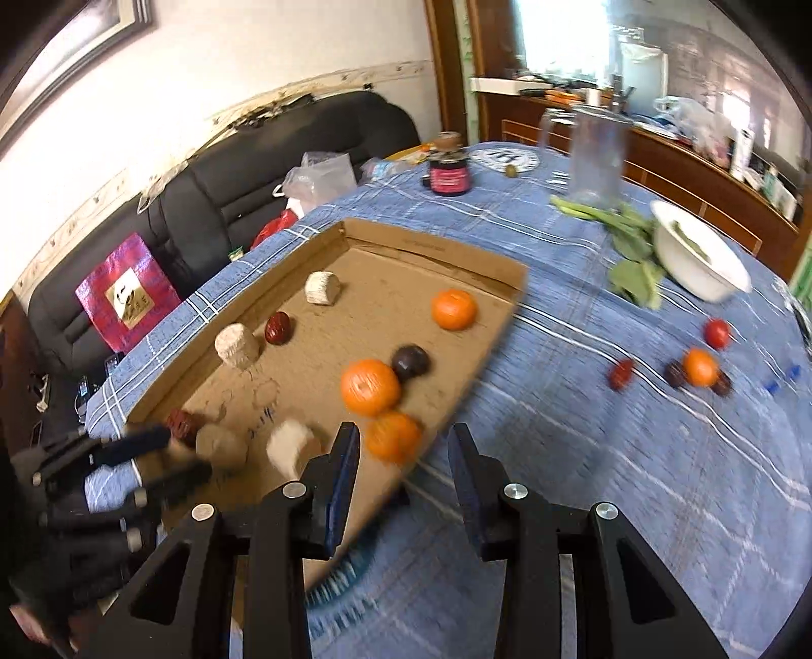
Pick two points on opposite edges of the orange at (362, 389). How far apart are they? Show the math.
True size ~ 3.6 cm
Edges: (343, 399), (394, 374)
Size in the image = sqrt((394 - 343)**2 + (399 - 374)**2) = 57 px
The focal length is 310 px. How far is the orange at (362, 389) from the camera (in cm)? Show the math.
Distance = focal length * true size / size in the image = 310 * 3.6 / 57 = 19.6 cm
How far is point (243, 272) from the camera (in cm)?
33.2
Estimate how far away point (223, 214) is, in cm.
87.8
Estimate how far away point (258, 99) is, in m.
0.863
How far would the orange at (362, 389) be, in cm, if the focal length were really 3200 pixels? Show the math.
Distance = focal length * true size / size in the image = 3200 * 3.6 / 57 = 202.1 cm
